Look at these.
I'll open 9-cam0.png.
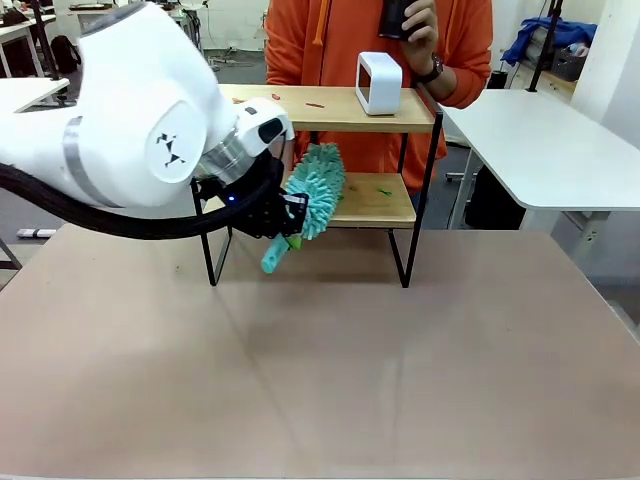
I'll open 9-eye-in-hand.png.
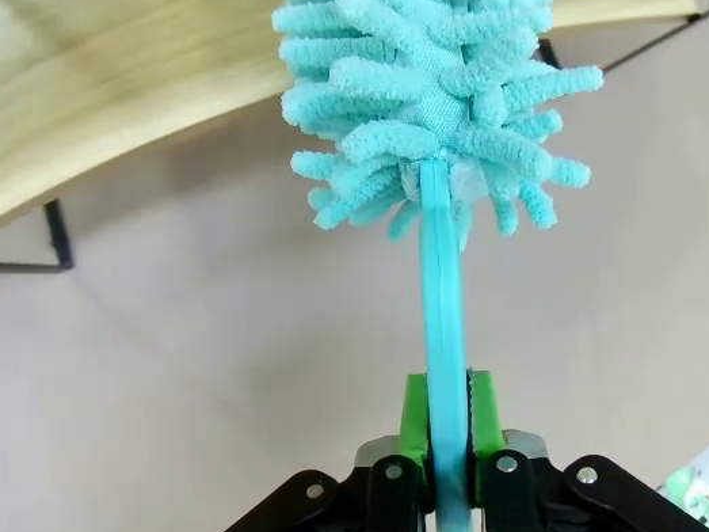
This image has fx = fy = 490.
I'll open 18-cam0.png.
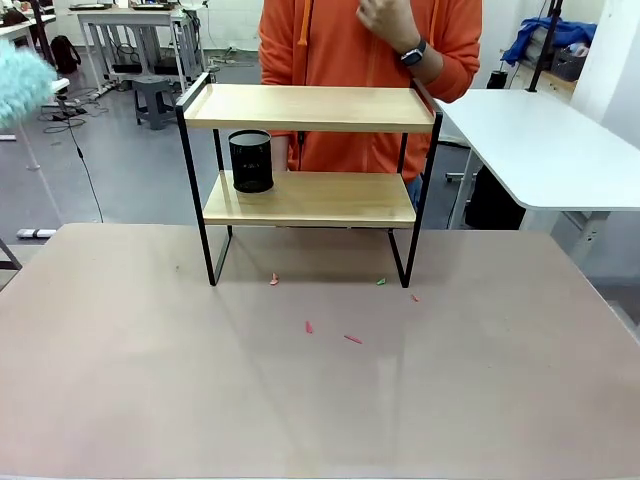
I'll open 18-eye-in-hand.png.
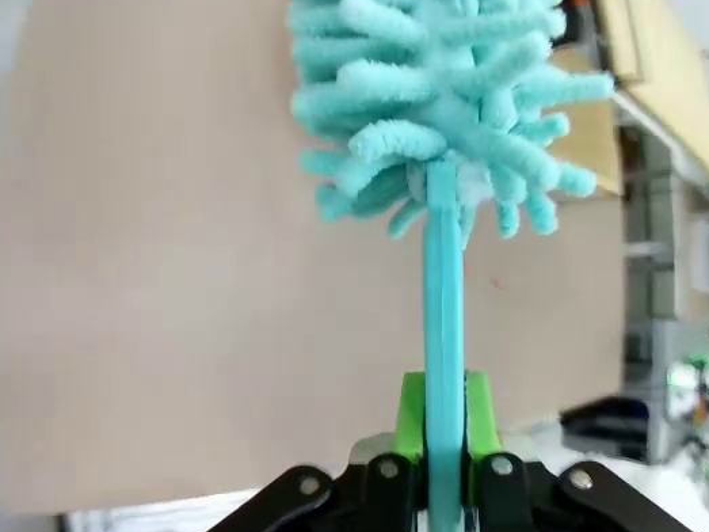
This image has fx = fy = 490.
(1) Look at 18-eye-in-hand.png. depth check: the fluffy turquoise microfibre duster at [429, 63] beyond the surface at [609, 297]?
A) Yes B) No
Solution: B
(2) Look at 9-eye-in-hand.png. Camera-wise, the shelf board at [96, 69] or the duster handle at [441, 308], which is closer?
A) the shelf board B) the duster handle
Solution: B
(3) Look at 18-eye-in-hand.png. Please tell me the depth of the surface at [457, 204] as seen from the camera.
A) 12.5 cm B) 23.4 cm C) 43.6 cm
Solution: A
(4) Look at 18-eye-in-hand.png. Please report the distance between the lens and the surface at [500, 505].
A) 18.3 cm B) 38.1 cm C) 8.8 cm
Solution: C
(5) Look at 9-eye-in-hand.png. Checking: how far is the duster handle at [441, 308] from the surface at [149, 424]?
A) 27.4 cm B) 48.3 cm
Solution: A
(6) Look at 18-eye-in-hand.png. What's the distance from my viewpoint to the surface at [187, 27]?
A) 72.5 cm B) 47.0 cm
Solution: B
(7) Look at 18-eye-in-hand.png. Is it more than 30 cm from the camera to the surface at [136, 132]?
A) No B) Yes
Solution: B
